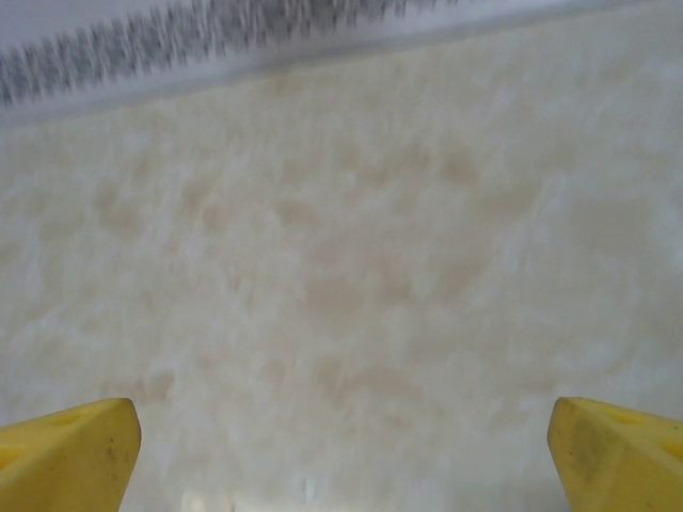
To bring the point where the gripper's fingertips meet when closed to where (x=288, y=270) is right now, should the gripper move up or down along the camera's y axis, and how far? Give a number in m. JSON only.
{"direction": "up", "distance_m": 0.027}

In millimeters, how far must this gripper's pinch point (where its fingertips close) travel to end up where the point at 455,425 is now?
203

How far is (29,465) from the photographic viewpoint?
64 mm

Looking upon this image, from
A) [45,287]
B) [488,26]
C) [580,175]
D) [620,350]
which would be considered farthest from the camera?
[488,26]

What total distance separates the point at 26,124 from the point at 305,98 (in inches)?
20.34

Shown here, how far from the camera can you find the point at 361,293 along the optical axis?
34.1 centimetres

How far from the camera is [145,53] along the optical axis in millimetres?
566

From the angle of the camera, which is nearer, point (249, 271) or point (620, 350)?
point (620, 350)

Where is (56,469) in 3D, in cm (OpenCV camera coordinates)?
(-4.7, 3.4, 6.8)

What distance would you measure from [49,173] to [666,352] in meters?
0.717

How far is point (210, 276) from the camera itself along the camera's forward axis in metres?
0.396

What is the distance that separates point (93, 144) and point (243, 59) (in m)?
0.249

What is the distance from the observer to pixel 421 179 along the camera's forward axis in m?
0.388

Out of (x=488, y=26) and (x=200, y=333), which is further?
(x=488, y=26)

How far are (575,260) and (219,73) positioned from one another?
50.9 centimetres

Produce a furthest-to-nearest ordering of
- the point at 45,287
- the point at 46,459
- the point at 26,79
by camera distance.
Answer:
the point at 26,79 > the point at 45,287 > the point at 46,459

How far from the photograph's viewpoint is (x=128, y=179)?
52.0 centimetres

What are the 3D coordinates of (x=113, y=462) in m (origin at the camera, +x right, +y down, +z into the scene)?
(-0.046, 0.041, 0.084)

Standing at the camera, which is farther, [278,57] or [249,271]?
[278,57]

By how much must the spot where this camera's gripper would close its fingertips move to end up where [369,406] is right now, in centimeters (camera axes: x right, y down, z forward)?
(1.9, 6.6, 19.7)

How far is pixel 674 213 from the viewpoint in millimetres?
304

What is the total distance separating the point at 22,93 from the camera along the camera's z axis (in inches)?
25.28

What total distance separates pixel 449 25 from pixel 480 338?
391mm

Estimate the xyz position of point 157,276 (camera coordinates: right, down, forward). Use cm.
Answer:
(-18.3, 1.6, 41.6)

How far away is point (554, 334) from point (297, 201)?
0.842 ft

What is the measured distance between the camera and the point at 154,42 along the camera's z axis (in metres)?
0.551

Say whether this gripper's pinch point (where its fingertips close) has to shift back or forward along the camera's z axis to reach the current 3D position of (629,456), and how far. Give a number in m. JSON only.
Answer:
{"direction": "back", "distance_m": 0.023}
